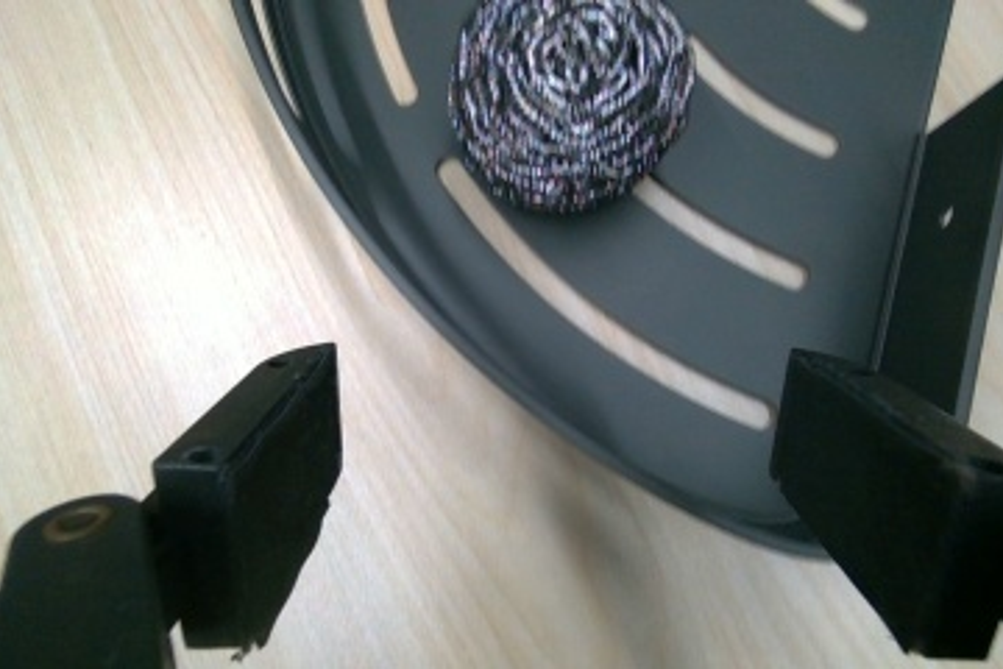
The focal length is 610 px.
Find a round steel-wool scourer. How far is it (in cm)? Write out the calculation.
Pixel: (575, 68)
Opposite edges: (449, 107), (683, 107)
Size in the image = 683 - 449 = 234 px
Actual size: about 5.7 cm
Depth = focal length * actual size / size in the image = 610 * 5.7 / 234 = 14.9 cm
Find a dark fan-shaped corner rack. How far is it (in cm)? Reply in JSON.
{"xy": [870, 204], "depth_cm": 17.3}
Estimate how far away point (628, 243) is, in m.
0.17
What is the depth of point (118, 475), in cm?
17.2
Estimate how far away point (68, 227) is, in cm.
18.2
